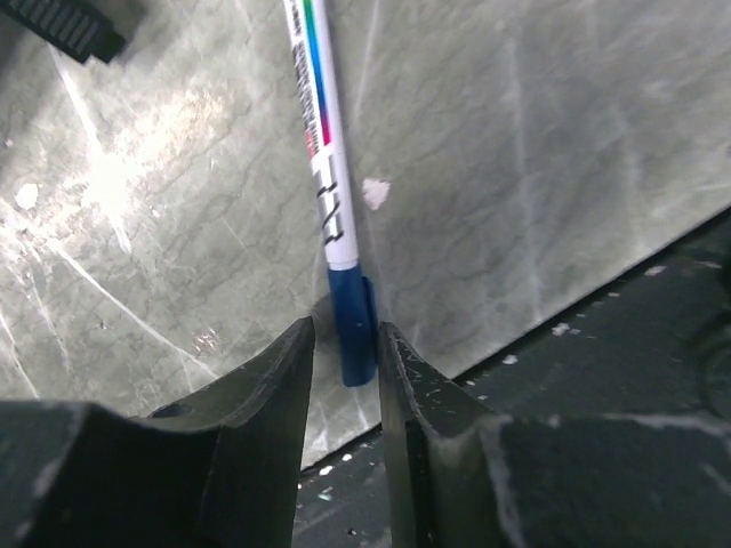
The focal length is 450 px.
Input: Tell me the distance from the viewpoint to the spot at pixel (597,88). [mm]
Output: Maybe 134 millimetres.
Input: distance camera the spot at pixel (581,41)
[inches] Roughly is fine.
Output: Approximately 5 inches.
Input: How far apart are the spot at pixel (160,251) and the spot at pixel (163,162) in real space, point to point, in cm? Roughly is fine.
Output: I get 3 centimetres.
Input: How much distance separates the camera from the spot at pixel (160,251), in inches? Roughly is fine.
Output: The spot at pixel (160,251) sits about 6 inches away.
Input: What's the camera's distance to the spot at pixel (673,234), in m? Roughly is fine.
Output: It's roughly 0.15 metres from the lens.
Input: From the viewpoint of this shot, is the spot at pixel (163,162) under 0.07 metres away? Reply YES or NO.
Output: NO.
